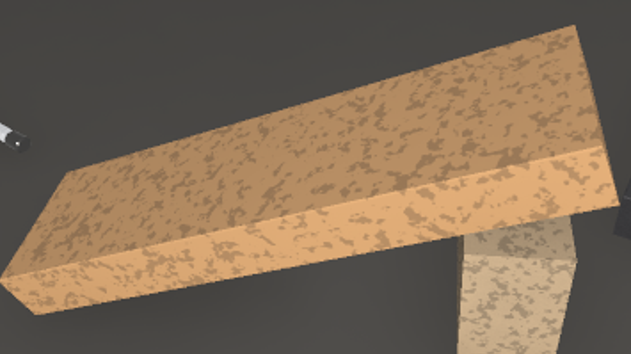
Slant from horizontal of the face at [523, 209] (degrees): 90°
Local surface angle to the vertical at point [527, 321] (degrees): 0°
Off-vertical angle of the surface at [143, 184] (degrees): 70°
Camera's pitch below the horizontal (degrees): 43°
